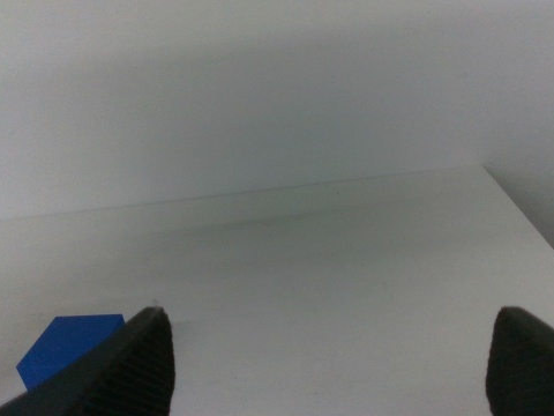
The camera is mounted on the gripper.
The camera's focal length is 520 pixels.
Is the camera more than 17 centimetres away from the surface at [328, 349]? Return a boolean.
true
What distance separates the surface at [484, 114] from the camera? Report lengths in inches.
~23.9 inches
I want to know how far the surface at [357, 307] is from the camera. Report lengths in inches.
~16.4 inches
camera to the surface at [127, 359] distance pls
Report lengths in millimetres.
~93 millimetres
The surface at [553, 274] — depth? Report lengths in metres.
~0.421 metres
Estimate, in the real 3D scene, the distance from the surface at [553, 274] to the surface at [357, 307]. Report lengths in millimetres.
~164 millimetres
